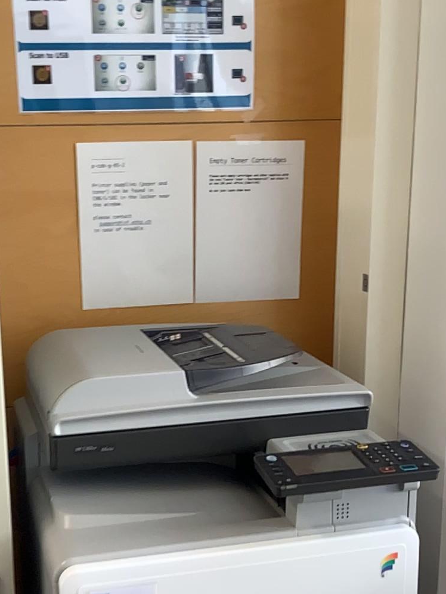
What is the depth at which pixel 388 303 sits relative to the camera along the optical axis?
1.63 metres

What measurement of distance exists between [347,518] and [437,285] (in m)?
0.44

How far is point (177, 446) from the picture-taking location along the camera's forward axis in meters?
1.38

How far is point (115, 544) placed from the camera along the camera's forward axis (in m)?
1.20

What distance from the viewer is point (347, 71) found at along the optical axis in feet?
5.58

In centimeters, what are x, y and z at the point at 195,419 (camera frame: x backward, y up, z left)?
(-132, -17, 4)

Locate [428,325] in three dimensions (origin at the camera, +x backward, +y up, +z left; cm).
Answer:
(-154, -5, -33)

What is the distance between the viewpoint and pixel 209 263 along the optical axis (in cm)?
179

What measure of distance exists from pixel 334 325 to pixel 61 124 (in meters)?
0.61

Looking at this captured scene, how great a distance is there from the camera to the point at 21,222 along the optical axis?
65.2 inches

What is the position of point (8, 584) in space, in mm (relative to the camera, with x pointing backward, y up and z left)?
(-1297, -403, 300)

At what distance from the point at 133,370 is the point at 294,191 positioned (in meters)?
0.59

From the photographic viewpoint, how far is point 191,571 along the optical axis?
3.85ft

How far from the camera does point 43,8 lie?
1603 mm

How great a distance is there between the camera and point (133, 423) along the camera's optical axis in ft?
4.23
